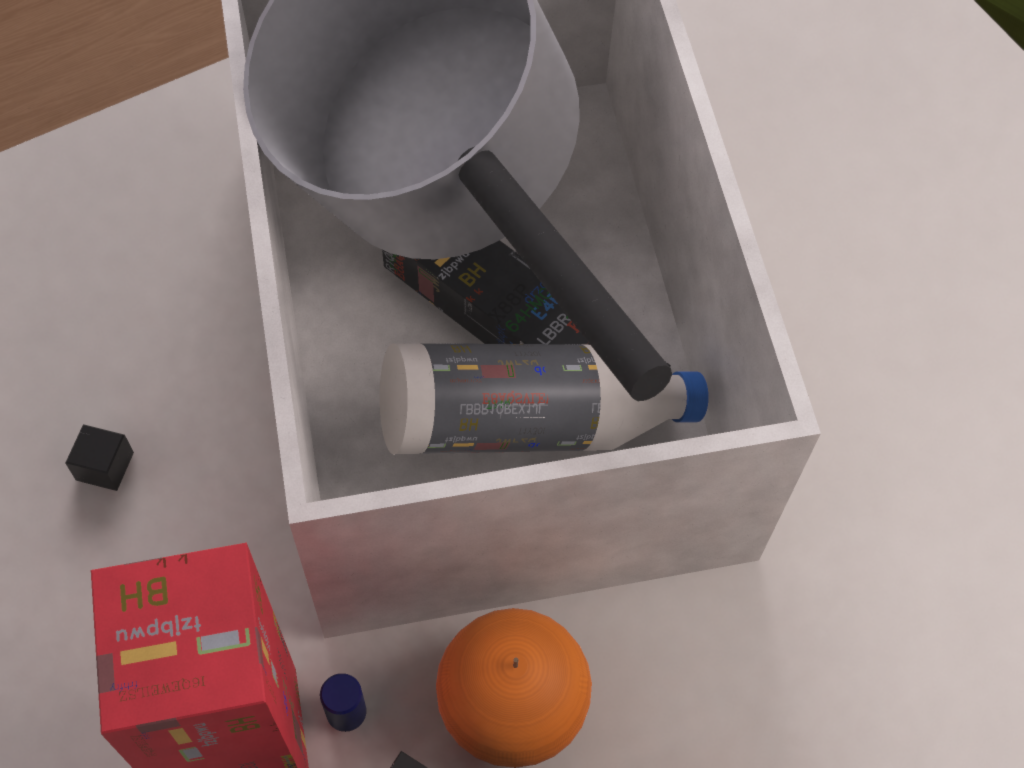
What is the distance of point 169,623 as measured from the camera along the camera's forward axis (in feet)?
1.978

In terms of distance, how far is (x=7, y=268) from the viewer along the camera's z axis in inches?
36.05

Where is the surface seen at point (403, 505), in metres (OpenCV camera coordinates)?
(-0.051, 0.057, 0.658)

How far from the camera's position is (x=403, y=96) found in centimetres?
84.5

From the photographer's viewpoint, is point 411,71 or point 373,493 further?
point 411,71

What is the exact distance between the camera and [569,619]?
0.809 metres

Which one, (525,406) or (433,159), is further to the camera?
(433,159)

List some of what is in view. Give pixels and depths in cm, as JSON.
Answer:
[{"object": "bottle", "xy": [518, 399], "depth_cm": 75.2}, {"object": "cube", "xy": [99, 457], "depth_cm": 82.3}]

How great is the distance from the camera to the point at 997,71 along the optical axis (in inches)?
39.96

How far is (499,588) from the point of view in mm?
784

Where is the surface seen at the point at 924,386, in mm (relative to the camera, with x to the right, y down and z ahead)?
(263, 2, 888)

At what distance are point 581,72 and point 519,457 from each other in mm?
297

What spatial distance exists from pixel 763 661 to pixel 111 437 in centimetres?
40.5

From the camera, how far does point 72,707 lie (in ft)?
2.554

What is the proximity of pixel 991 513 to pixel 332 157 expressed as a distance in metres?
0.456

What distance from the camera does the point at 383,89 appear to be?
0.851 meters

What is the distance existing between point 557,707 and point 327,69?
0.403m
